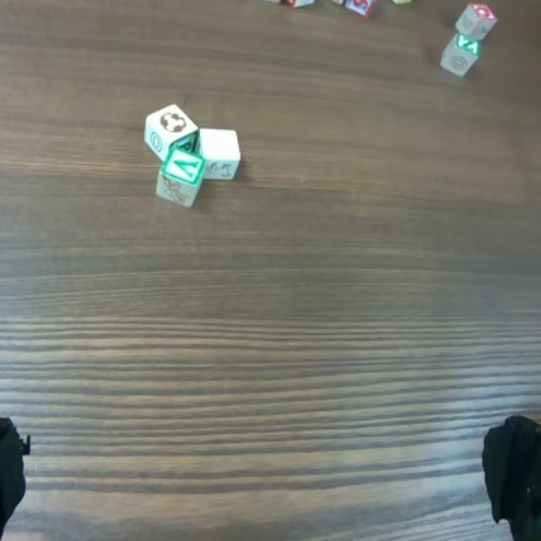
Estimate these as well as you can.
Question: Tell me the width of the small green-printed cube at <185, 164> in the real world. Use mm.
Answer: 33 millimeters or so.

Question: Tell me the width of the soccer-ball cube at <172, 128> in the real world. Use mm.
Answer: 41 millimeters or so.

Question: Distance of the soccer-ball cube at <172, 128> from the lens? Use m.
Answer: The depth is 0.384 meters.

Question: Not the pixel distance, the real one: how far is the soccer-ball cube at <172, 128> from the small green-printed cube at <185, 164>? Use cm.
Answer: About 3.6 centimeters, straight-line.

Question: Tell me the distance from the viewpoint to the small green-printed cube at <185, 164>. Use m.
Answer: 0.372 meters, roughly.

